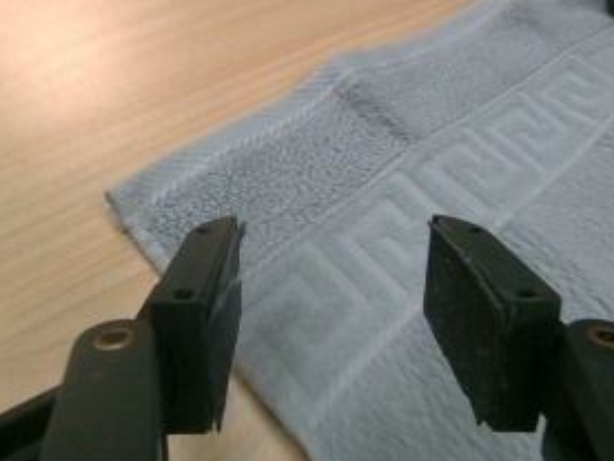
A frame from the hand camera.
1. Depth reading at point <526, 21>?
Options: 46 cm | 26 cm | 143 cm | 81 cm
26 cm
2. Please verify whether the lens is less than 14 cm from point <533, 191>.
Options: Yes | No
No
3. What's the camera's distance to point <601, 67>?
Options: 51 cm | 25 cm
25 cm
